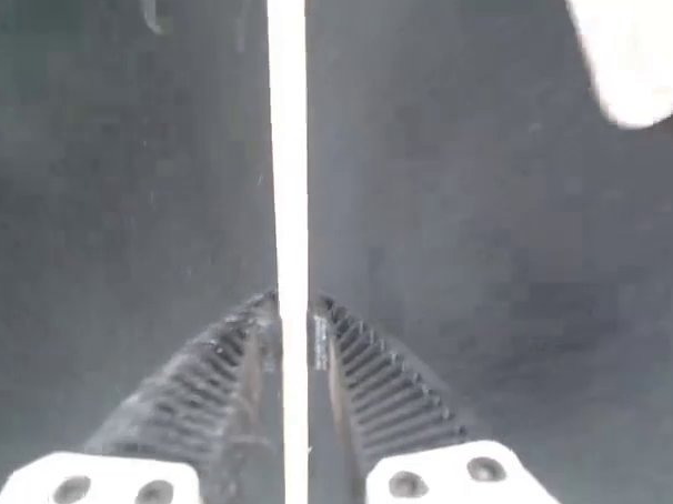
Prompt: Distance from camera to the point at x=190, y=209: does it exceed 13 centimetres?
Response: Yes.

Prompt: Could you estimate how far the point at x=593, y=122 is from the camera (centimeters)?
Response: Around 19.5 centimetres.

Prompt: Need the closer of the point at x=620, y=353 and the point at x=332, y=89 to the camera.
Response: The point at x=332, y=89.

Prompt: How far from the camera would you say the point at x=473, y=227 is (centimeters)?
Response: Around 19.4 centimetres.

Prompt: Depth of the point at x=408, y=239 from the viewer (centimeters)?
Response: Around 19.0 centimetres.

Prompt: What's the depth of the point at x=588, y=296 in this frame (centimeters)?
Response: Around 20.6 centimetres.

Prompt: The point at x=620, y=353 to the point at x=408, y=239, how far (centimeters)?
Response: Around 10.4 centimetres.

